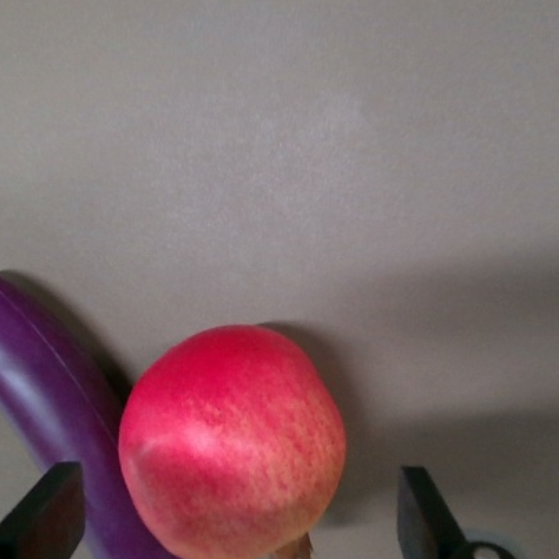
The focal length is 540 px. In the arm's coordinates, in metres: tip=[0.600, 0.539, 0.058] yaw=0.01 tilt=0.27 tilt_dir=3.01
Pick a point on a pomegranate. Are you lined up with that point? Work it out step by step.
Pomegranate: pixel (231, 429)
Where the gripper would land: (245, 477)
Error right in the picture ≈ -0.001 m
Error up in the picture ≈ 0.018 m
Picture right, in the arm's axes = (cos(yaw), sin(yaw)) = (cos(0.01), sin(0.01)) = (1.000, 0.010)
Picture up, in the arm's axes = (-sin(yaw), cos(yaw)) = (-0.010, 1.000)
Move = error right × picture right + error up × picture up = -0.001 × (1.000, 0.010) + 0.018 × (-0.010, 1.000) = (-0.001, 0.018) m
Target = tip + move = (0.600, 0.539) + (-0.001, 0.018) = (0.599, 0.557) m
Distance to move = √((-0.001)² + 0.018²) = 0.018 m
Lined up (within 0.02 m)? 0.018 < 0.02, so yes
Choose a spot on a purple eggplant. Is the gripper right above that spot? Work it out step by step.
Purple eggplant: pixel (44, 381)
Where the gripper would land: (245, 477)
Error right in the picture ≈ -0.091 m
Error up in the picture ≈ 0.019 m
Picture right, in the arm's axes = (cos(yaw), sin(yaw)) = (cos(0.01), sin(0.01)) = (1.000, 0.010)
Picture up, in the arm's axes = (-sin(yaw), cos(yaw)) = (-0.010, 1.000)
Move = error right × picture right + error up × picture up = -0.091 × (1.000, 0.010) + 0.019 × (-0.010, 1.000) = (-0.091, 0.018) m
Target = tip + move = (0.600, 0.539) + (-0.091, 0.018) = (0.509, 0.557) m
Distance to move = √((-0.091)² + 0.018²) = 0.093 m
Lined up (within 0.02 m)? 0.093 ≥ 0.02, so no
